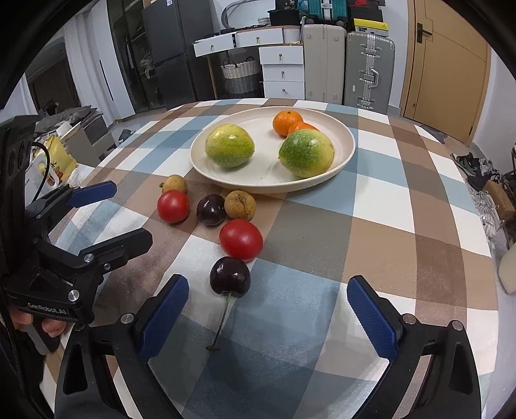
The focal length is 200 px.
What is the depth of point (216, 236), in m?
0.165
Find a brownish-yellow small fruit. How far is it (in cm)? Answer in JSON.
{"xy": [239, 204], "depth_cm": 15.5}
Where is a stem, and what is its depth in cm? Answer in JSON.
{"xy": [210, 346], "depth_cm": 10.8}
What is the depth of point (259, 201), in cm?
18.6
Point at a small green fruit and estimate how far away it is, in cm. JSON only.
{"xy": [230, 146], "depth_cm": 18.2}
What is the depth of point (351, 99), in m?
1.154
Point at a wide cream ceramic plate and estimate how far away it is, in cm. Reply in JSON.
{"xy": [262, 175], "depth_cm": 20.5}
